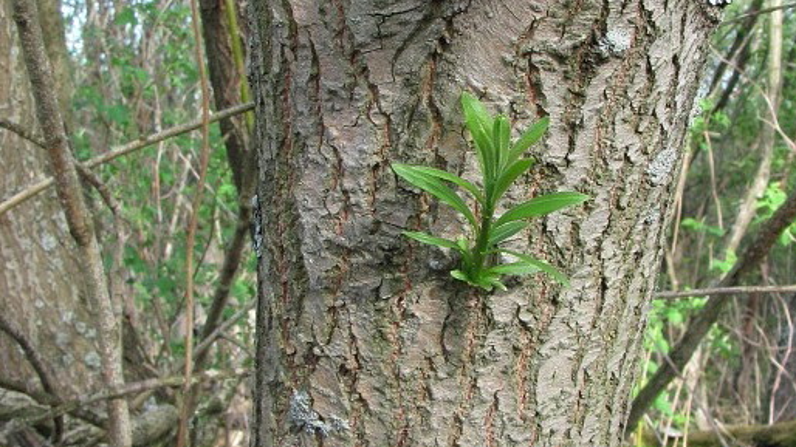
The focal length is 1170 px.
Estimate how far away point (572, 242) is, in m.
0.70
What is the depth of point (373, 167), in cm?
68.5
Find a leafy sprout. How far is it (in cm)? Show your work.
Position in the image: (487, 200)
Opposite edges: (476, 98), (500, 290)
Apparent size = √((500 − 476)² + (290 − 98)²) = 193 px
Physical size ≈ 10.7 cm
Depth = focal length × physical size ÷ apparent size = 1170 × 10.7 ÷ 193 = 64.9 cm
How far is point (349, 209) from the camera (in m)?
0.69
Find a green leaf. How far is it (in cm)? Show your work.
Position in the image: (445, 178)
Opposite edges: (392, 166), (482, 192)
Apparent size = √((482 − 392)² + (192 − 166)²) = 94 px
Physical size ≈ 5.1 cm
Depth = focal length × physical size ÷ apparent size = 1170 × 5.1 ÷ 94 = 63.5 cm
